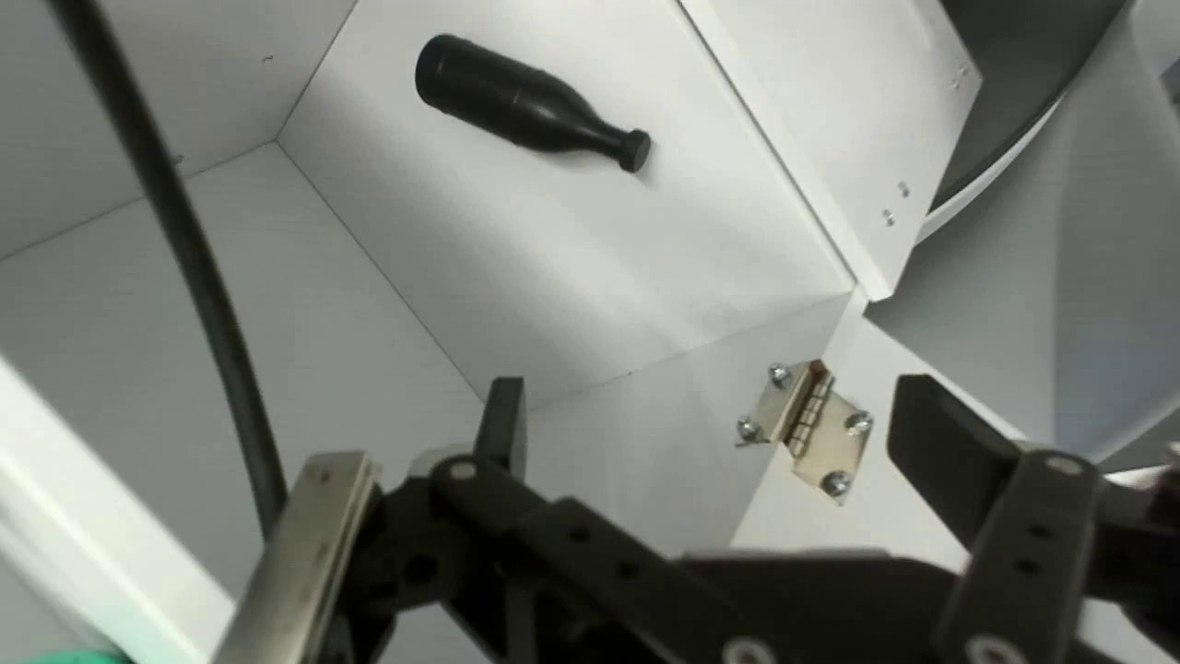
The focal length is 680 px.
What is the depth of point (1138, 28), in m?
0.308
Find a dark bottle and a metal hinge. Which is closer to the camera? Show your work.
Dark bottle: pixel (517, 102), depth ~ 29.4 cm
Metal hinge: pixel (807, 419), depth ~ 23.2 cm
Comparison: 23.2 < 29.4
Answer: metal hinge
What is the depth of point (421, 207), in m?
0.394
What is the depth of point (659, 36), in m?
0.268
